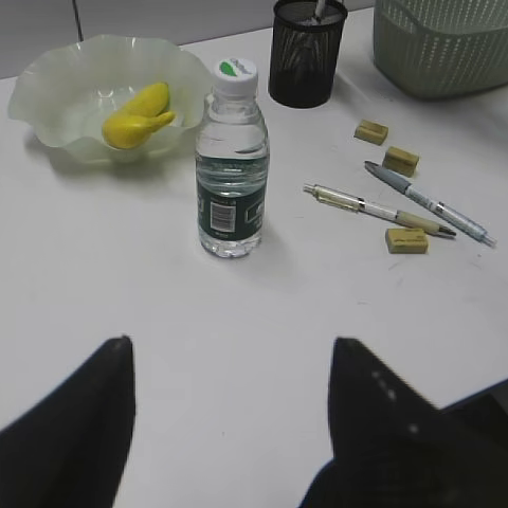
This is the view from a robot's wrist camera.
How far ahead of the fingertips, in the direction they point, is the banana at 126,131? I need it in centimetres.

roughly 37.7 cm

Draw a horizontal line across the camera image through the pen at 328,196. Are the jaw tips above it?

nope

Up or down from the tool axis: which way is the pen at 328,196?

down

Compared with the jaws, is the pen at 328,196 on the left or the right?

right

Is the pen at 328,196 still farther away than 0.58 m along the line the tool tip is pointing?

nope

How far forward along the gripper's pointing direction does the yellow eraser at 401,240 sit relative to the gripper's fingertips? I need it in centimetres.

roughly 33.5 cm

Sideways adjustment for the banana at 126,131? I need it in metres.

left by 0.090 m

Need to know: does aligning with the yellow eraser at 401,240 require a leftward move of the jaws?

nope

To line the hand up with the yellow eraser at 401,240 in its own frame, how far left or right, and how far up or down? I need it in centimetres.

right by 15.8 cm, down by 9.7 cm

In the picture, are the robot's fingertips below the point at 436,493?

nope

